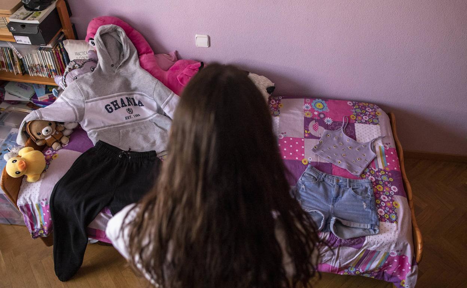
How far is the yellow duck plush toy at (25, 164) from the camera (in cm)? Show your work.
Edges: (5, 165), (46, 165)
Actual span ≈ 18.6 cm
Span in pixels = 46 − 5 = 41 px
Focal length ≈ 350 px
Depth = focal length × actual span ÷ span in pixels = 350 × 18.6 ÷ 41 = 158.8 cm
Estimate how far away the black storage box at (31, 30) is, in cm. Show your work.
Edges: (13, 37), (61, 23)
Actual span ≈ 25.3 cm
Span in pixels = √((61 − 13)² + (37 − 23)²) = 50 px
Depth = focal length × actual span ÷ span in pixels = 350 × 25.3 ÷ 50 = 177.1 cm
